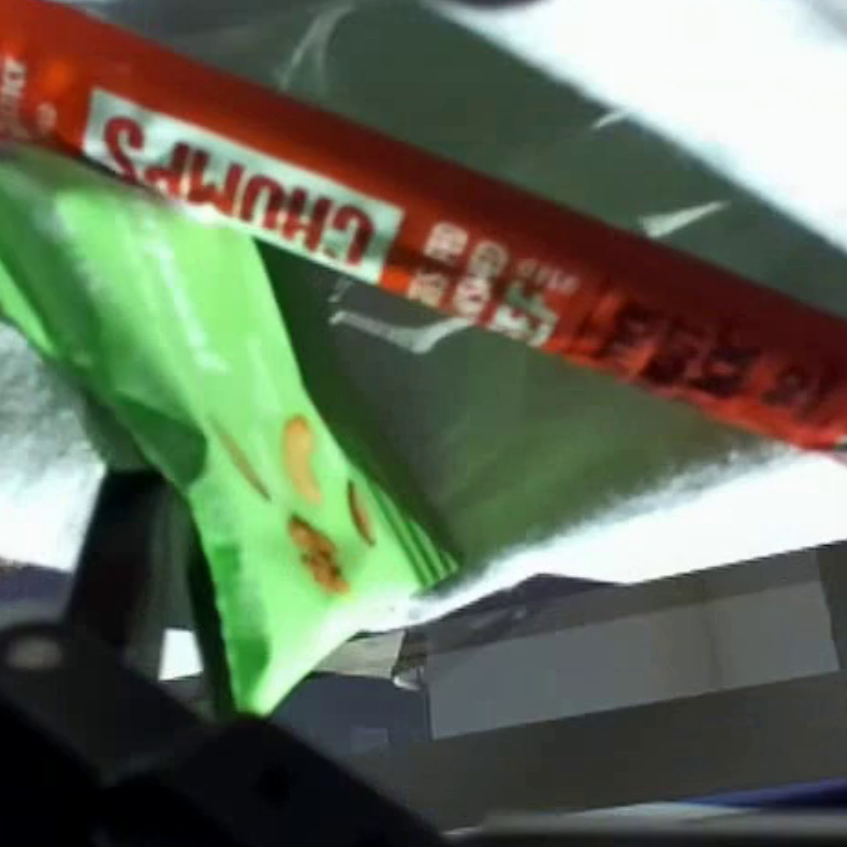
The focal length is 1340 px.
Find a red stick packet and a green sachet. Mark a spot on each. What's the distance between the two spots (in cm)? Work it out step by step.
Red stick packet: pixel (37, 76), depth: about 15.6 cm
Green sachet: pixel (127, 283), depth: about 17.1 cm
Gap across the image: about 2.4 cm
Depth gap = 17.1 - 15.6 = 1.5 cm
Total distance = sqrt(gap across the image^2 + depth gap^2) = sqrt(2.4^2 + 1.5^2) = 2.8 cm
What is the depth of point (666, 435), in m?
0.189
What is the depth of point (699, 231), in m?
0.166
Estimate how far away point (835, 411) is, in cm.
16.0
